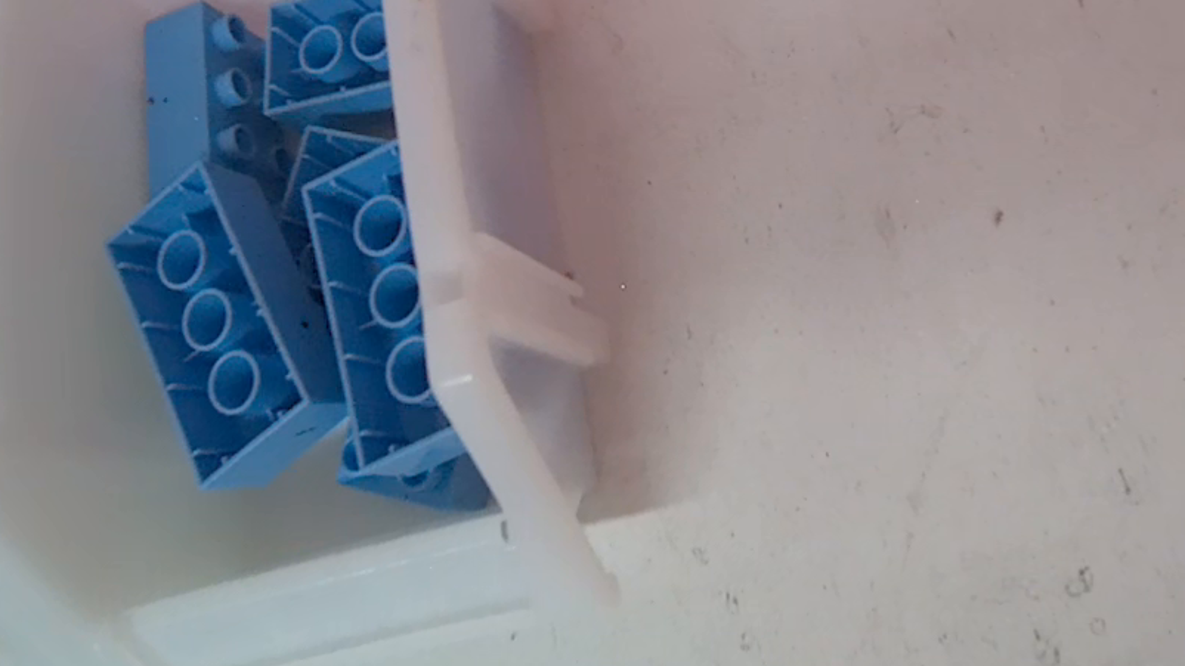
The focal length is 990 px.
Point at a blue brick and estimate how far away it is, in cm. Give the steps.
Position in the image: (234, 330)
Edges: (176, 180), (287, 467)
Apparent span = sqrt((287 - 176)^2 + (467 - 180)^2) = 308 px
Real span: about 6.9 cm
Distance from the camera = focal length * real span / apparent span = 990 * 6.9 / 308 = 22.2 cm
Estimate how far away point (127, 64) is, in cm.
26.5
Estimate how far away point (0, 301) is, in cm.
21.4
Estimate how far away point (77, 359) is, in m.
0.228
